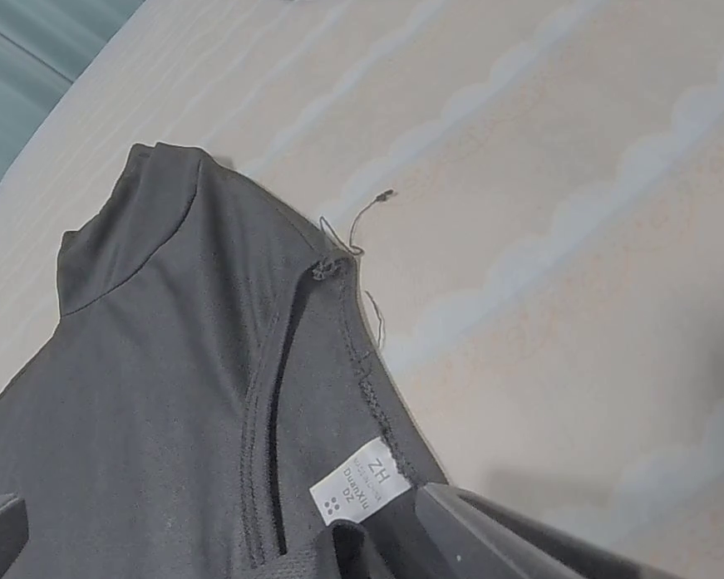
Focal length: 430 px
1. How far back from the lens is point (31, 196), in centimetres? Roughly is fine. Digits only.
64
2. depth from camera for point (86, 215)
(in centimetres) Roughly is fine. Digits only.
39
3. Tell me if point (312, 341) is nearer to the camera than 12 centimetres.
No
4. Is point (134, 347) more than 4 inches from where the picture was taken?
Yes
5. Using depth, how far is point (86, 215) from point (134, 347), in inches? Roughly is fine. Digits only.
10
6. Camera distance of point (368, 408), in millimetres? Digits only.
150
